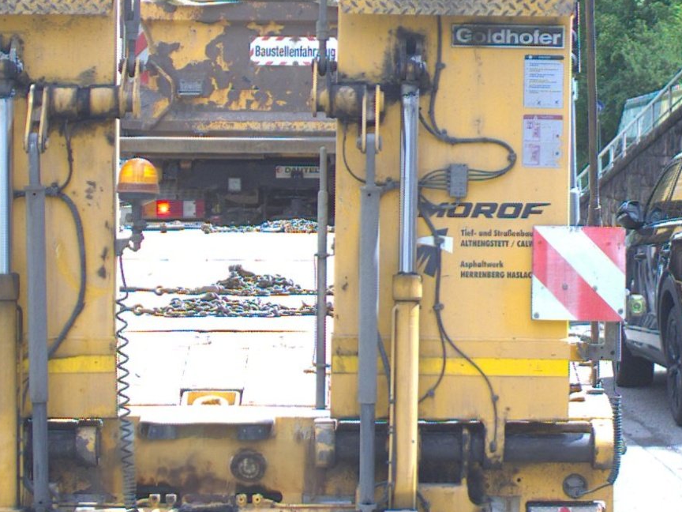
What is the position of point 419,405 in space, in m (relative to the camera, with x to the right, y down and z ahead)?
(0.24, 0.45, 8.18)

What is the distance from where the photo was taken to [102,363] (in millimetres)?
8239

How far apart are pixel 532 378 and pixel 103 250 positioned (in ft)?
4.46

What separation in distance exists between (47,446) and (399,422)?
1.08 metres

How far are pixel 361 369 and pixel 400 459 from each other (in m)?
0.30

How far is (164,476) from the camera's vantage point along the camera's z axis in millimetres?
8521

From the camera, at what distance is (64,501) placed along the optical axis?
8159mm

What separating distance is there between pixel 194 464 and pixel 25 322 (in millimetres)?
722

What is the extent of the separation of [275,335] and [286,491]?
1619 millimetres

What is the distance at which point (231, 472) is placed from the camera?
845 cm

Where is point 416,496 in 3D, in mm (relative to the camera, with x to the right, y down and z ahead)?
(227, 716, 8116)

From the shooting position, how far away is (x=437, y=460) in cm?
822

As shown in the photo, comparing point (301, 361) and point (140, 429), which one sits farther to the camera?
point (301, 361)

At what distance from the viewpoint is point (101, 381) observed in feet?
27.2

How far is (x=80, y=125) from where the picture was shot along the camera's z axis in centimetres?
819

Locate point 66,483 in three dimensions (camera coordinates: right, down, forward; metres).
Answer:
(-0.84, 0.69, 8.26)

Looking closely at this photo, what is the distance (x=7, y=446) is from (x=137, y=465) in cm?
40

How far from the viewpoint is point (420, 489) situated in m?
8.14

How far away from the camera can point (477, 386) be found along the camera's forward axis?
8230 mm

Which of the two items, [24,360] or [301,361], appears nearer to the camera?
[24,360]
